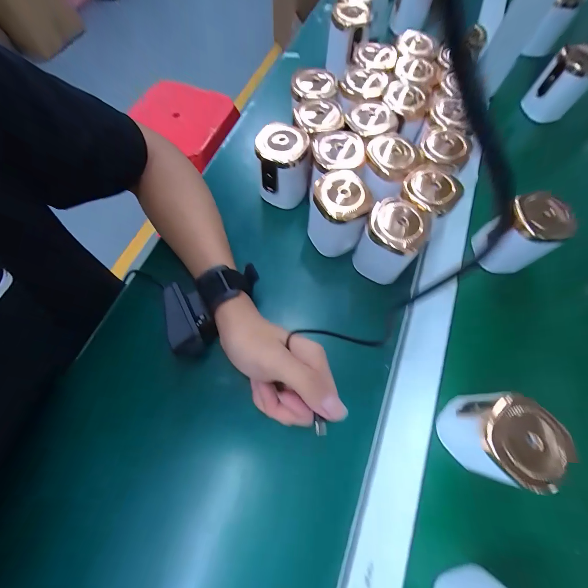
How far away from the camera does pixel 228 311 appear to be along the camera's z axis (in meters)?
0.235

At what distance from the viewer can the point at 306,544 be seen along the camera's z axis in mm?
324

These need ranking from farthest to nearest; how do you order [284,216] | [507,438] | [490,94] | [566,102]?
[490,94] → [566,102] → [284,216] → [507,438]

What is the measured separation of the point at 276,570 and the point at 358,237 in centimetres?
38.3

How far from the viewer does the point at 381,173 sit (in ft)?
0.955

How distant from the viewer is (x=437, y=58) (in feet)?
1.209

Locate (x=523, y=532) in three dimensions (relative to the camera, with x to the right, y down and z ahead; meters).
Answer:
(0.317, 0.329, 0.380)

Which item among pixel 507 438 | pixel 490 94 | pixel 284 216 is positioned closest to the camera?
pixel 507 438

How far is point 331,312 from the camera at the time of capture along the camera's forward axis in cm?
36.4

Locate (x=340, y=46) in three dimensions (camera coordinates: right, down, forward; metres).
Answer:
(0.084, -0.447, 0.499)

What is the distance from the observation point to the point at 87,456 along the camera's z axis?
330 mm

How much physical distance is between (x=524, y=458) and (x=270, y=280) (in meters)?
0.299

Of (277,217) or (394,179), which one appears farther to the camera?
(277,217)

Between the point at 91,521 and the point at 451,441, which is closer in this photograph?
the point at 451,441

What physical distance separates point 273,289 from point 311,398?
0.207 meters

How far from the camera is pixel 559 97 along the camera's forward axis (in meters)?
0.405

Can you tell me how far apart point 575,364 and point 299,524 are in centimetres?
43.1

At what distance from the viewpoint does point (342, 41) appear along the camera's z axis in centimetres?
47.7

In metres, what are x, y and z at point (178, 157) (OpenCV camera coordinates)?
(-0.129, -0.153, 0.308)

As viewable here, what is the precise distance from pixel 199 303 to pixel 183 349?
44 mm

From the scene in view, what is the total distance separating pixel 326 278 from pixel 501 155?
46.9 cm

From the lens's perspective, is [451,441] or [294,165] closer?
[451,441]

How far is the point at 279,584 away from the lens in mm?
300
